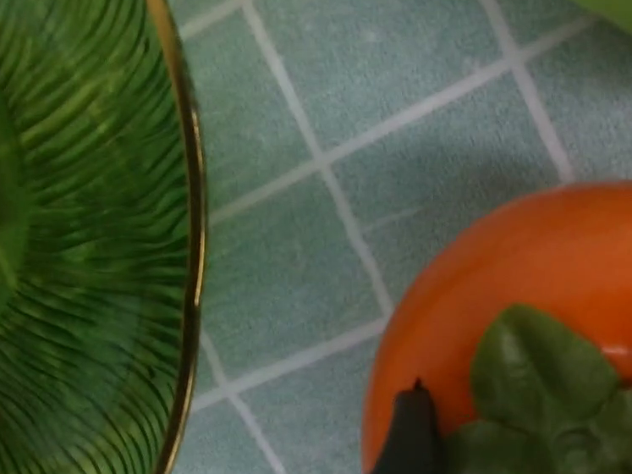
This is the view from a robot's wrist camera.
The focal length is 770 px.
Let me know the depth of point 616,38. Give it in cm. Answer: It's about 14.9 cm away.
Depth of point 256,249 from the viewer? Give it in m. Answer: It's 0.188 m away.
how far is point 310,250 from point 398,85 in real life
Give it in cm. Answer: Around 4.4 cm.
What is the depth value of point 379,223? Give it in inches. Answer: It's roughly 6.9 in from the lens.
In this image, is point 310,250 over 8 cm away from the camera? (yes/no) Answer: Yes.
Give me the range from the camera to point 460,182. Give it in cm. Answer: Estimated at 16.6 cm.
